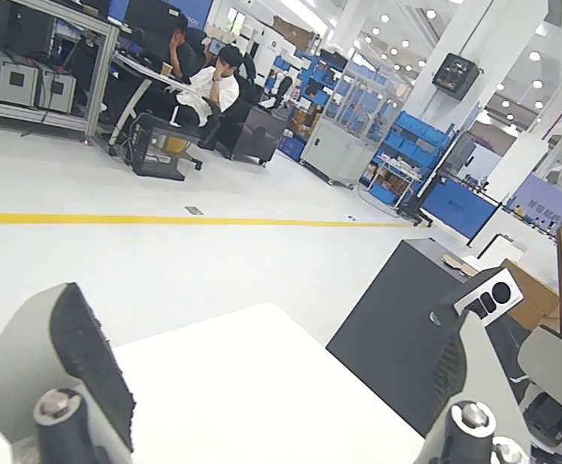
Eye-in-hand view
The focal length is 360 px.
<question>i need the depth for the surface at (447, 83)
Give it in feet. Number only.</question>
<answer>20.0</answer>
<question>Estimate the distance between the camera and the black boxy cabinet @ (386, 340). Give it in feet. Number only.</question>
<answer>4.2</answer>
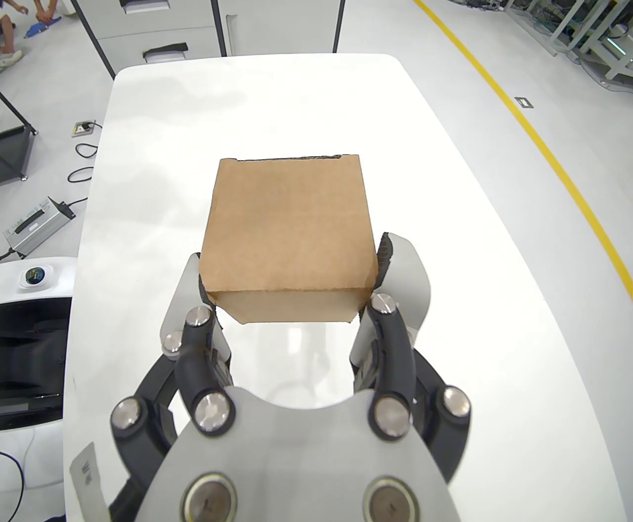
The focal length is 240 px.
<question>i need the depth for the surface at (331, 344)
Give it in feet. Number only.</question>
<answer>0.9</answer>
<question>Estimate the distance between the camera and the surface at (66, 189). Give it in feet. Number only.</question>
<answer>3.7</answer>
